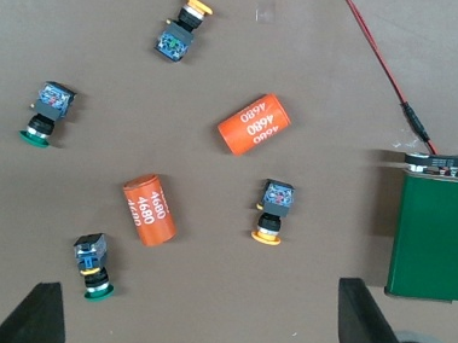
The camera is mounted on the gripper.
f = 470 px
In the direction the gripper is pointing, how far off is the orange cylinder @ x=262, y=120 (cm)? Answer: 40.6 centimetres
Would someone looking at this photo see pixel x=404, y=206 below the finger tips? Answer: No
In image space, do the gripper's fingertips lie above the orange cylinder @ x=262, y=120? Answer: No
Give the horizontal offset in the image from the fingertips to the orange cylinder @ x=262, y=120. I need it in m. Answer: Right 0.045 metres
